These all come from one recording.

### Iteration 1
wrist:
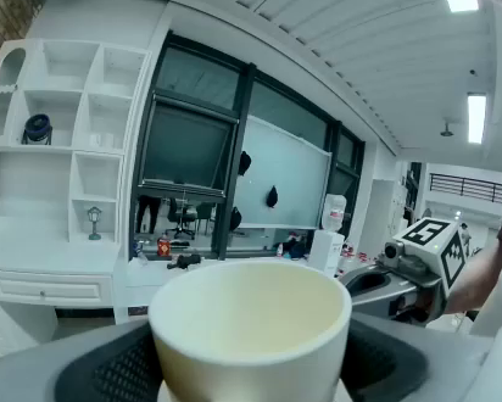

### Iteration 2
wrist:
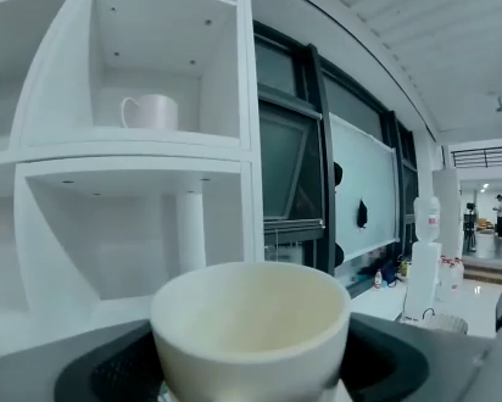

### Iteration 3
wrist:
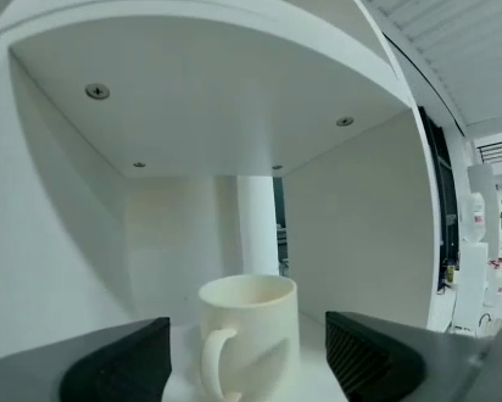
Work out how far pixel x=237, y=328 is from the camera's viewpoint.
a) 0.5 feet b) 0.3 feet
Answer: b) 0.3 feet
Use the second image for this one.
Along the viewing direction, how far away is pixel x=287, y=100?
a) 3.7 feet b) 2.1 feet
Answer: a) 3.7 feet
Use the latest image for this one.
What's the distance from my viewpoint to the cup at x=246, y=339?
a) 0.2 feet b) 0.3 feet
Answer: b) 0.3 feet
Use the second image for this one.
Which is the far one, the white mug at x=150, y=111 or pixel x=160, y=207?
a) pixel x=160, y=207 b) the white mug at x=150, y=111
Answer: a) pixel x=160, y=207
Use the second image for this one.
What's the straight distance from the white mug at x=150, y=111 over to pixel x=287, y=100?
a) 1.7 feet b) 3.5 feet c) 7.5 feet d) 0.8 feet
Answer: b) 3.5 feet
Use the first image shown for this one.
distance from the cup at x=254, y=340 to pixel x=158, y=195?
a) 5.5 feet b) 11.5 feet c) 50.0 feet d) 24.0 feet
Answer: a) 5.5 feet
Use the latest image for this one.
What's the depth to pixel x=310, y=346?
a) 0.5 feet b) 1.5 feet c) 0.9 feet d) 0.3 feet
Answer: a) 0.5 feet
